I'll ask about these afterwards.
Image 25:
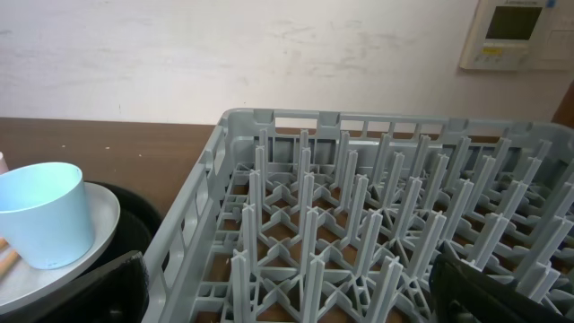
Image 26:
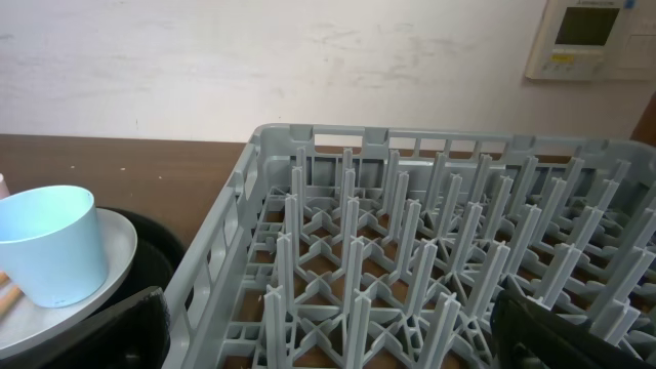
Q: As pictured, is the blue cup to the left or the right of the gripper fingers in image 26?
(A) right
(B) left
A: (B) left
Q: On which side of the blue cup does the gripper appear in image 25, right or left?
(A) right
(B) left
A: (A) right
